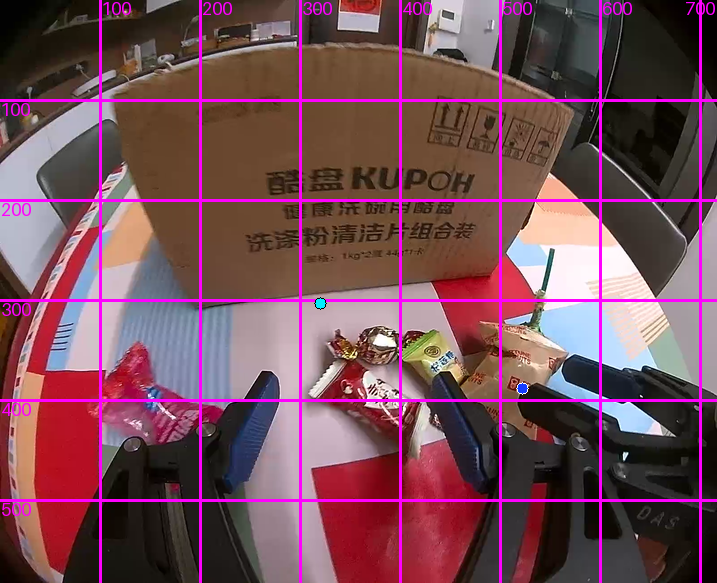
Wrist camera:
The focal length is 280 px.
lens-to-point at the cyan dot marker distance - 183 mm
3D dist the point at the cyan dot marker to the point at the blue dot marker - 134 mm
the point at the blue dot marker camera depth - 120 mm
